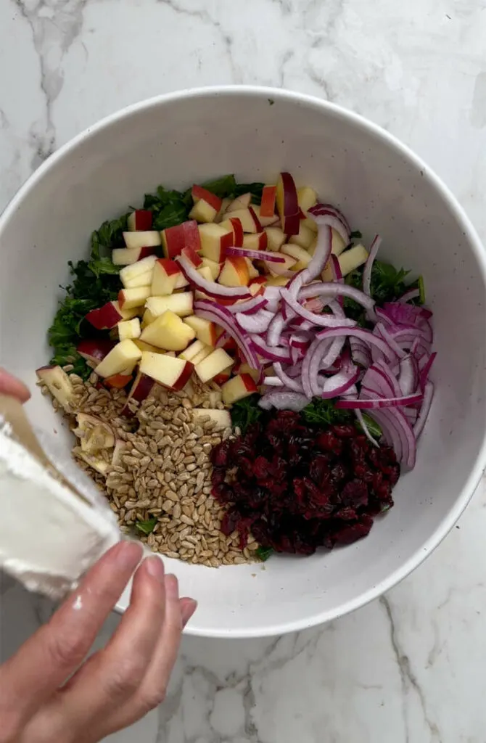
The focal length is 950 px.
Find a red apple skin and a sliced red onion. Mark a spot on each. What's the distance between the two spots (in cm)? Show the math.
Red apple skin: pixel (139, 392), depth ≈ 56.8 cm
Sliced red onion: pixel (379, 403), depth ≈ 56.1 cm
Offset across the image ≈ 14.2 cm
Depth offset = 56.8 - 56.1 = 0.7 cm
Distance = √(offset across the image² + depth offset²) = √(14.2² + 0.7²) = 14.2 cm
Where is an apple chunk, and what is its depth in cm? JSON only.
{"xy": [166, 370], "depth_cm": 55.4}
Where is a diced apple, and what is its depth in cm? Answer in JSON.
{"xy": [287, 204], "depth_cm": 56.8}
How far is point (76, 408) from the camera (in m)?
0.565
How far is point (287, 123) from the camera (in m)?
0.536
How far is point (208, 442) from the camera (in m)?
0.571
